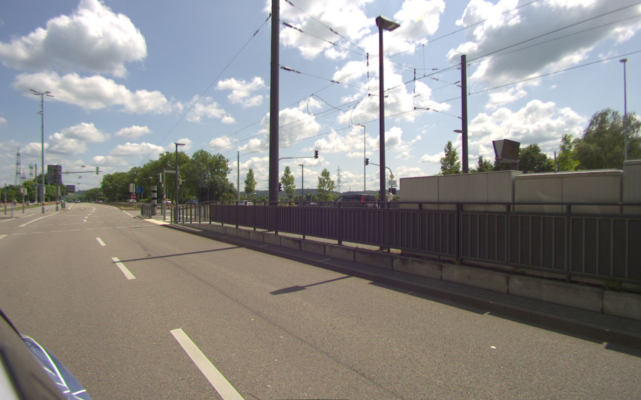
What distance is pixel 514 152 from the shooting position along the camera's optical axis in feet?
188

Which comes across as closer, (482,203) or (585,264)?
(585,264)

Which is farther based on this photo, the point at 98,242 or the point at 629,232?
the point at 98,242

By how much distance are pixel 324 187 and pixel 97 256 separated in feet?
161

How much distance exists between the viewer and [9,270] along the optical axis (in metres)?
7.26

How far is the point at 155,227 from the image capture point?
19.0 m

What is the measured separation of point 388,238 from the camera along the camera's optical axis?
20.6 ft

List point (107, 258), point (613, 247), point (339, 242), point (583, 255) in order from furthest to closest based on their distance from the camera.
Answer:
1. point (107, 258)
2. point (339, 242)
3. point (583, 255)
4. point (613, 247)

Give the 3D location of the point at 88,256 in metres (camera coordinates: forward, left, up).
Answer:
(9.15, 6.25, -1.53)

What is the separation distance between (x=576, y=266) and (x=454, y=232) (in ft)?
5.28

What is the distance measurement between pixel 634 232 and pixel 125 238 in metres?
15.2

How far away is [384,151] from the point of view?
670cm

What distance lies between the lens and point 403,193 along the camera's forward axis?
6102mm

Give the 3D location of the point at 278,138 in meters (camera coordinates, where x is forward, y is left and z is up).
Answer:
(10.89, 1.21, 1.91)

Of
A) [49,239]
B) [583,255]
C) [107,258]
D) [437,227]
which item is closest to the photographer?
[583,255]

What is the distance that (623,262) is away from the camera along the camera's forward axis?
3676mm

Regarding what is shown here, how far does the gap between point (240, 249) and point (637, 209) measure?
8.61 metres

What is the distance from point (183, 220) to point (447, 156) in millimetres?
31765

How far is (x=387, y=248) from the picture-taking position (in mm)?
6244

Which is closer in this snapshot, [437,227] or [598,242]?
[598,242]

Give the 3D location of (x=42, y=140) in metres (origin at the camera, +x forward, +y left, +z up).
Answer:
(40.23, 32.94, 6.85)

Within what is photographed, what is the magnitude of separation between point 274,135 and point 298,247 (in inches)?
155

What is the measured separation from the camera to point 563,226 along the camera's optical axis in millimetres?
4084
